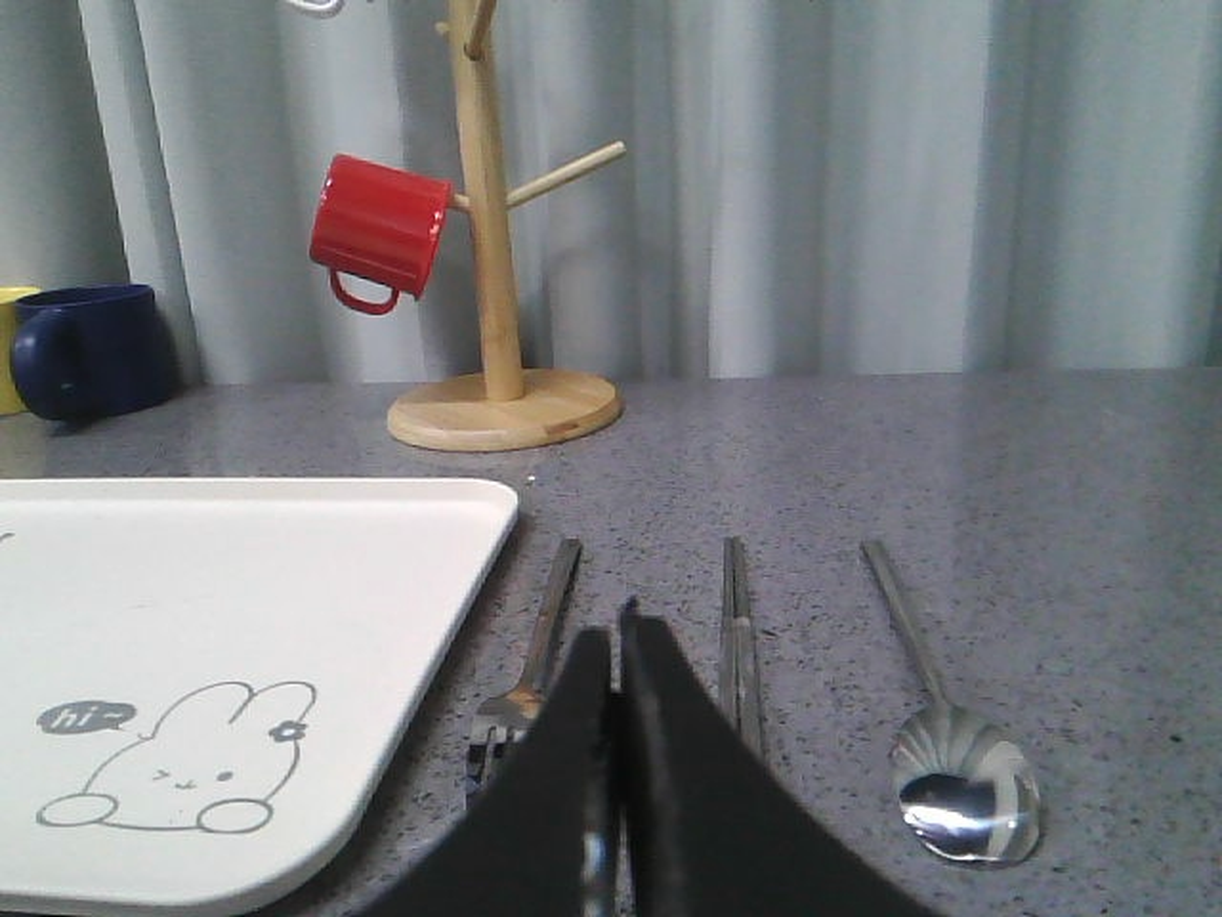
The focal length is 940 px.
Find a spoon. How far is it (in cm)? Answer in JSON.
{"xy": [965, 782], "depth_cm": 25.0}
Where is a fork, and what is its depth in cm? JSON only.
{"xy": [503, 721], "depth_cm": 26.4}
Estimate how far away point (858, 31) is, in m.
0.60
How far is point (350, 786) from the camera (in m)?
0.25
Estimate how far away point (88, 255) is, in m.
0.72
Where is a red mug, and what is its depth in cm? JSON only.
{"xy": [379, 218], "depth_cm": 51.9}
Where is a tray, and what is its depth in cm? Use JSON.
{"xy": [222, 648], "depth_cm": 34.6}
